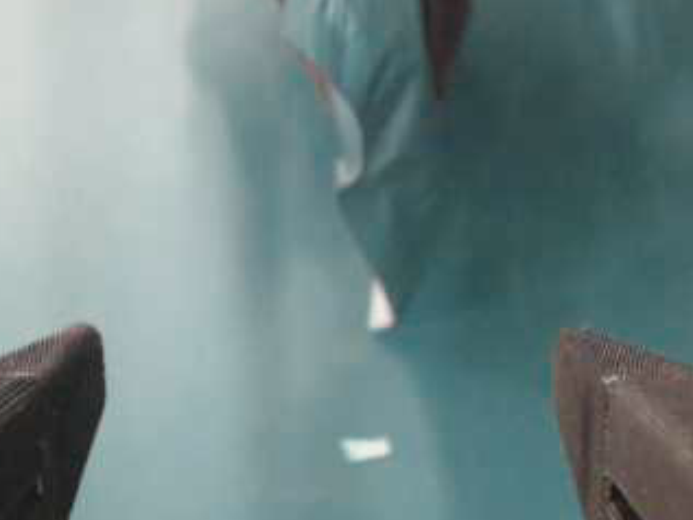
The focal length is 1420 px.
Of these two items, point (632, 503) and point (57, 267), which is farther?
point (57, 267)

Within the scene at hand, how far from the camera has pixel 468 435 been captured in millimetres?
393

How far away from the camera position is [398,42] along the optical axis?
29.5cm

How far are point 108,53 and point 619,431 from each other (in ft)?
1.096

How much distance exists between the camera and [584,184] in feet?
1.383

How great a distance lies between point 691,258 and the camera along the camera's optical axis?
0.413 metres

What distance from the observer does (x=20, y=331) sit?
0.404 meters

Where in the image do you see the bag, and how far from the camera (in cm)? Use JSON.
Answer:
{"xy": [361, 12], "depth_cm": 27.2}

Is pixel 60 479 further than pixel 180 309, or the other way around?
pixel 180 309

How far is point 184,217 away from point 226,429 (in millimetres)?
66

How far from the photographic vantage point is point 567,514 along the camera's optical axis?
1.263 feet

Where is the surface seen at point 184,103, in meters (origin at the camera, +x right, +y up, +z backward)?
(-0.049, 0.047, -0.431)

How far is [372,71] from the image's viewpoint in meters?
0.281

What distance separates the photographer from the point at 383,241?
1.206ft

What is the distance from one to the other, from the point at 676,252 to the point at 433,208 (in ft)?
0.236

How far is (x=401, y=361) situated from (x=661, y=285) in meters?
0.079

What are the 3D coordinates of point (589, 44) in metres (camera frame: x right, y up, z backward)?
(0.074, 0.066, -0.439)
